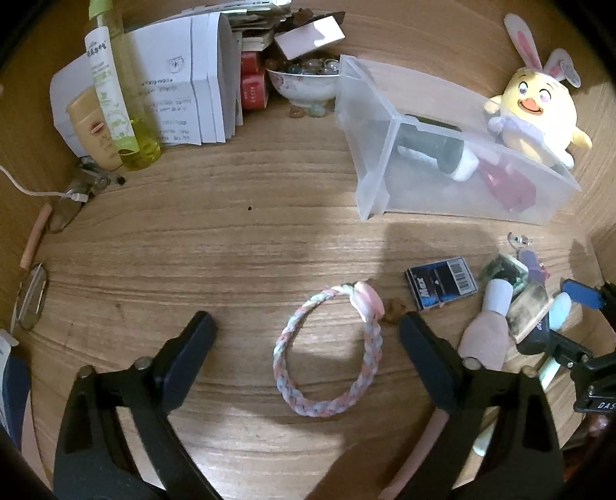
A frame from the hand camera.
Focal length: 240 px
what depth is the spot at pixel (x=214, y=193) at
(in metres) 0.168m
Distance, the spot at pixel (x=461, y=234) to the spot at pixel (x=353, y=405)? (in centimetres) 14.6cm
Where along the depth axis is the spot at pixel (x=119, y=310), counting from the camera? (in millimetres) 112mm
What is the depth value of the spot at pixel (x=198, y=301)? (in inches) 4.8in
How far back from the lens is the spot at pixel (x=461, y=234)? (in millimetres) 157mm
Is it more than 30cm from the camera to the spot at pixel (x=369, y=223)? no
